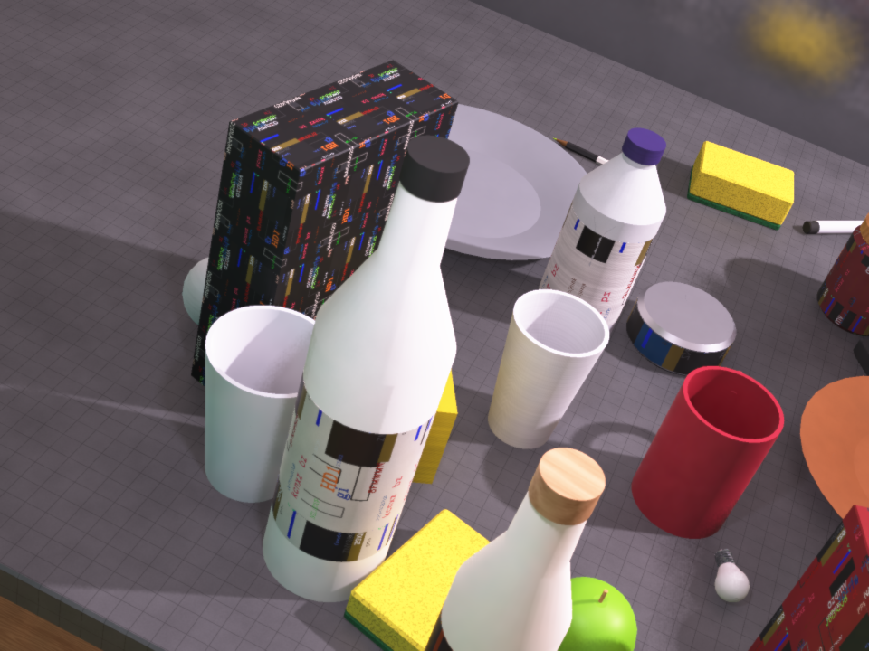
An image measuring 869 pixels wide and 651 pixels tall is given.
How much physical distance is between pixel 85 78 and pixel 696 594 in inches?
27.37

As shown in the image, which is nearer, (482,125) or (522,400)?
(522,400)

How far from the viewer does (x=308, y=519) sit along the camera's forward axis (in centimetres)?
67.1

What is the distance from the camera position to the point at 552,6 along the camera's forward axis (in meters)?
1.353

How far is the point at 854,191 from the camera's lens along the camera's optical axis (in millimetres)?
1266

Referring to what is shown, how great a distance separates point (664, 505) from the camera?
0.815m

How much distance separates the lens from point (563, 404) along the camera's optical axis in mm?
824

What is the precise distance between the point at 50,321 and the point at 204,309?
0.419 ft

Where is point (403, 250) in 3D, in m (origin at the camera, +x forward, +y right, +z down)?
(0.570, -0.015, -0.036)

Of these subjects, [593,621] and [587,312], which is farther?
[587,312]

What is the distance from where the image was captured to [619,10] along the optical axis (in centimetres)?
132.6

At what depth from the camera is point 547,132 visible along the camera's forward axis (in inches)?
47.30

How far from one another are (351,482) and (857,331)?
59.3cm

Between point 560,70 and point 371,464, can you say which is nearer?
point 371,464

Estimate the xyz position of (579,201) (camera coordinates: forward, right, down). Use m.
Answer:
(0.900, 0.110, -0.094)

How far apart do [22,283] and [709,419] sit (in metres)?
0.502

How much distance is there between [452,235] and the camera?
3.325ft
